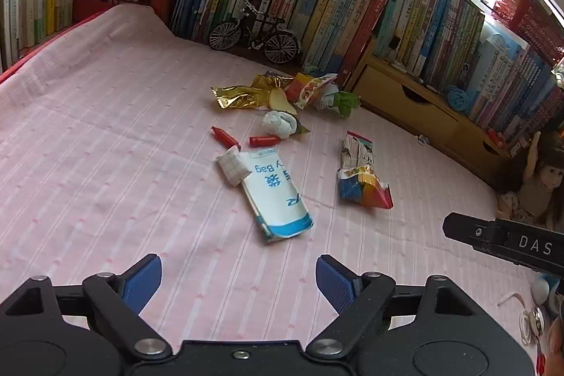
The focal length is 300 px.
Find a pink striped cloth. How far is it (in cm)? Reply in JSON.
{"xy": [84, 167], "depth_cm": 29.6}
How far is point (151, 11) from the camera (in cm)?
47.1
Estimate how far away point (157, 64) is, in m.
0.442
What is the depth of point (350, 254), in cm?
32.1
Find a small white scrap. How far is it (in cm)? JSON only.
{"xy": [234, 169], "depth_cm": 32.7}
